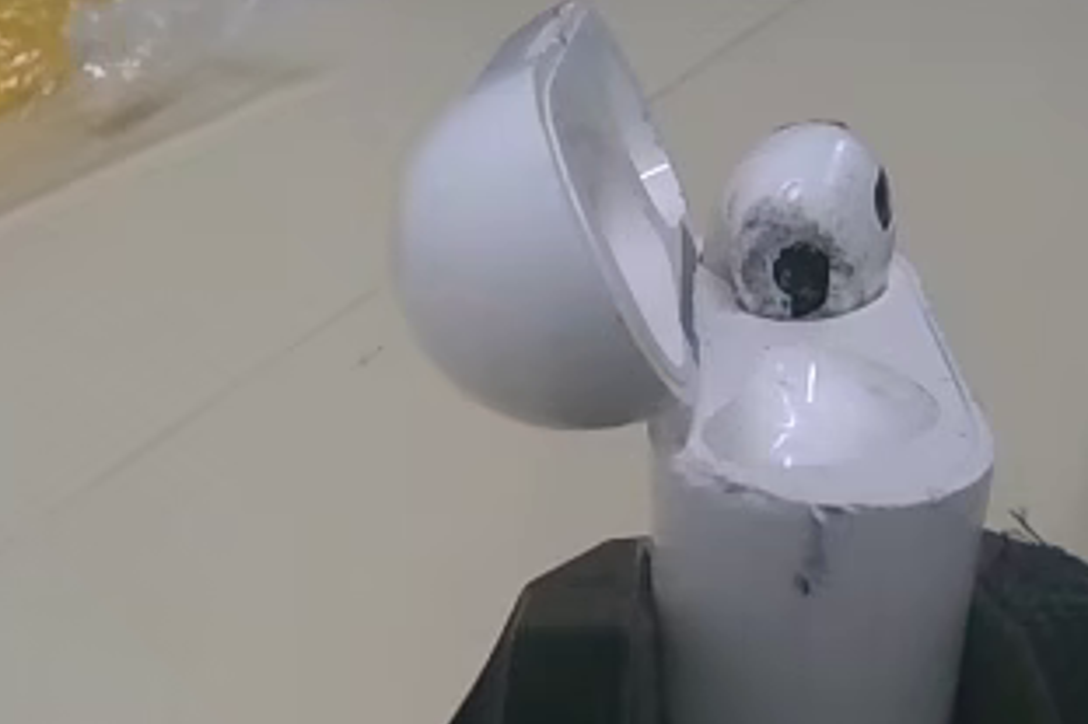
**How far is the white plastic earbud at [806, 229] from the lid at [540, 250] (mm)?**
around 17 millimetres

**What's the minimum gripper opening that fits around the white plastic earbud at [806, 229] (mm)?**
around 11 millimetres

